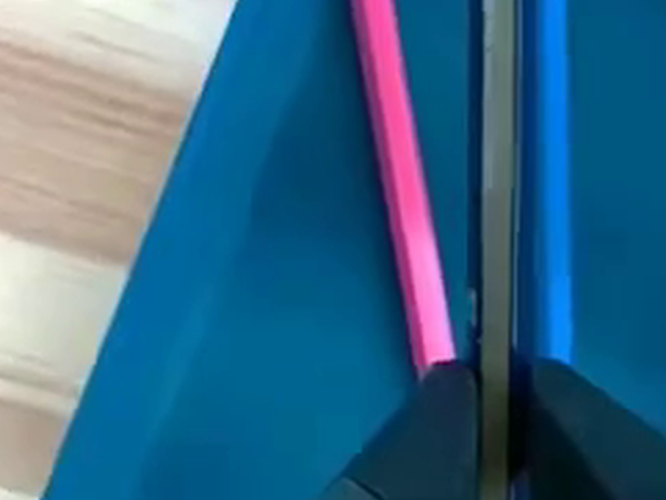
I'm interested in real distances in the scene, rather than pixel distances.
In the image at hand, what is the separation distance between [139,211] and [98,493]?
5.2cm

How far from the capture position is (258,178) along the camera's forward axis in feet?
0.56

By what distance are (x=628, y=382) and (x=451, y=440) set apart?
0.11 meters

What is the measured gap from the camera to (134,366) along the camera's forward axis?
167mm

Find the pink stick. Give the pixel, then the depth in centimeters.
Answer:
(402, 147), 17.0 centimeters

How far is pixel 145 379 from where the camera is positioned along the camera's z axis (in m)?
0.17

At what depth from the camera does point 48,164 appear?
168 mm

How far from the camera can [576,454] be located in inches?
3.10

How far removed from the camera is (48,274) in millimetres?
169

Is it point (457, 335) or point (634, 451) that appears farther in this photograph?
point (457, 335)

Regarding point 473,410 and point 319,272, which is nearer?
point 473,410

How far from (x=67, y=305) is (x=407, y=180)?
2.62 inches

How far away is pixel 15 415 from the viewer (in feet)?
0.55

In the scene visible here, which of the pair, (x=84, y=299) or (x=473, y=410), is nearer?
(x=473, y=410)

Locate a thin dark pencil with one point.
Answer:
[496, 48]

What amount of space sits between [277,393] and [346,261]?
2.9 cm

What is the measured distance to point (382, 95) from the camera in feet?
0.56

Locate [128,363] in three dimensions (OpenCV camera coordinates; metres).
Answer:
(-0.036, 0.020, 0.166)

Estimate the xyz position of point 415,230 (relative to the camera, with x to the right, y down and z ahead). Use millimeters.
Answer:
(16, -4, 171)
